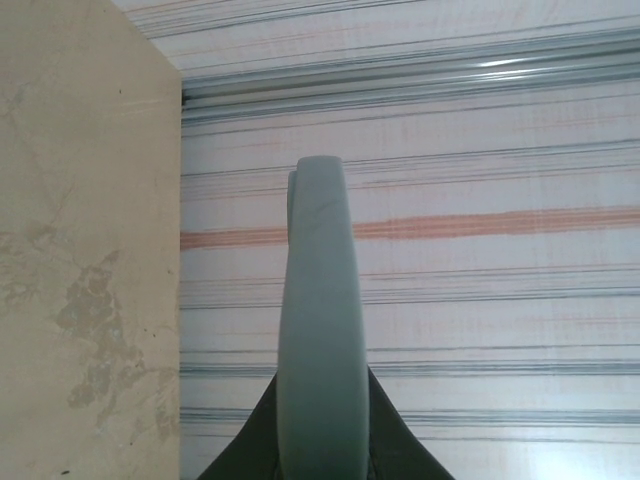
is the phone case at pixel 320,330 behind the striped wall at pixel 480,300 depth-wise
Write 1 for yes and 0 for no.
=> 0
How far back from the lens is point 68,48? Report lengths in inches.
=> 15.9 inches
How far away from the viewer does point 271,325 sit? Report lengths in inches.
=> 25.8 inches
Depth to point 413,386, please. Report lengths in inches.
=> 24.2 inches
Measure the phone case at pixel 320,330 to the striped wall at pixel 480,300, straight line. Report lengths in inches.
=> 24.1 inches
Estimate the camera's range to point 53,225. Report lengths in inches.
=> 14.8 inches
Estimate depth: point 497,81. Report lengths in inches.
=> 25.0 inches
How far into the scene is point 192,33, counting from the camera? Report lengths in inches.
=> 21.6 inches
